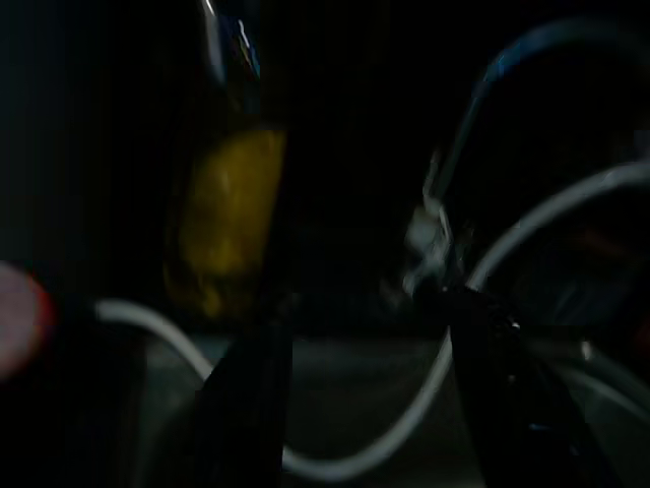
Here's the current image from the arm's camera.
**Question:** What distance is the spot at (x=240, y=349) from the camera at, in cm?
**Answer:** 8.3 cm

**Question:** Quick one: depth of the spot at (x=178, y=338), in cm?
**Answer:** 26.7 cm

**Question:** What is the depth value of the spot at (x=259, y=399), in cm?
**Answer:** 7.1 cm

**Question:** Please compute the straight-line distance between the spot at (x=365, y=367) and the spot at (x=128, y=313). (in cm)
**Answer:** 21.3 cm

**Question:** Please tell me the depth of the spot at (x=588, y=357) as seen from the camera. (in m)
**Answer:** 0.474 m

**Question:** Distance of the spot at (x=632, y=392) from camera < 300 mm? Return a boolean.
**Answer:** False

